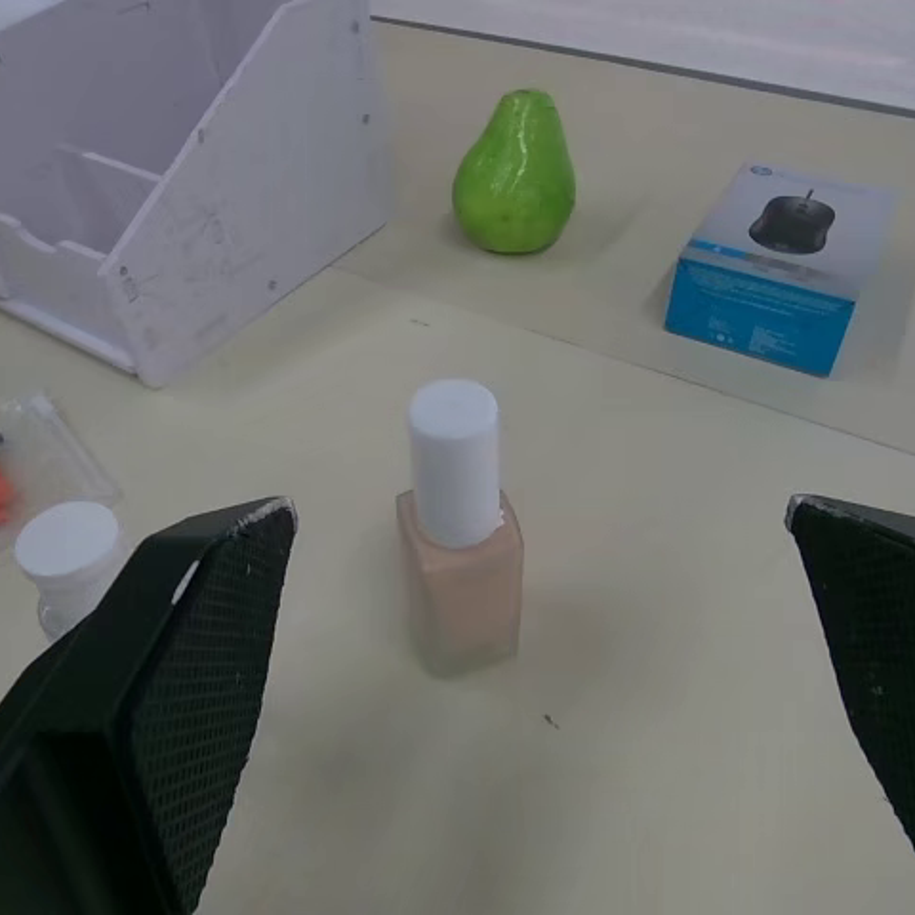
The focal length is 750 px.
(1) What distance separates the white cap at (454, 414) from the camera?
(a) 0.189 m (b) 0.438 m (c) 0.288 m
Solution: a
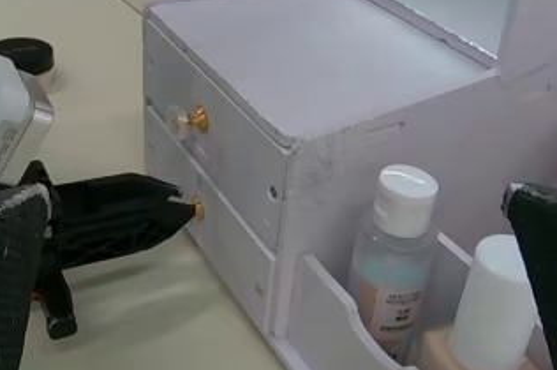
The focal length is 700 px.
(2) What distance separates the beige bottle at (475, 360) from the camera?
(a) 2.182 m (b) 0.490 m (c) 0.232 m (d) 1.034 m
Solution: c
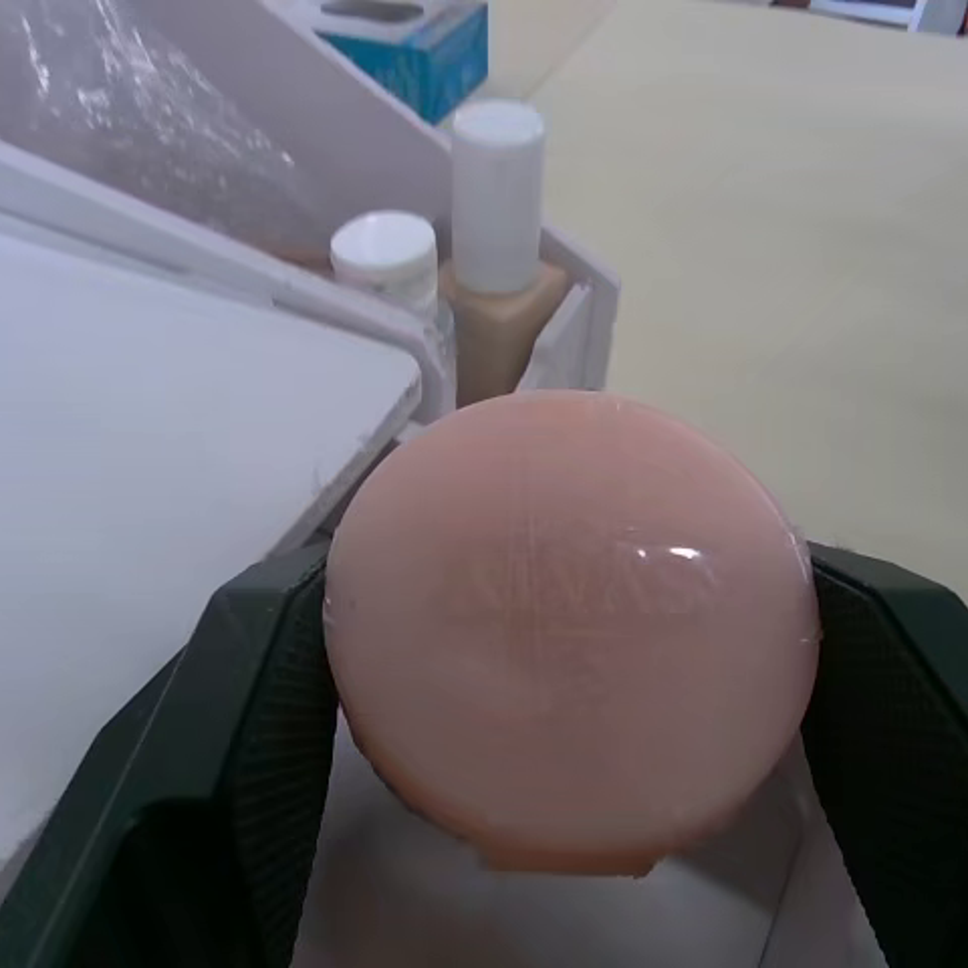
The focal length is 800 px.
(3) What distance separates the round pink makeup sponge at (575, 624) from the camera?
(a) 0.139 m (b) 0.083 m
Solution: b
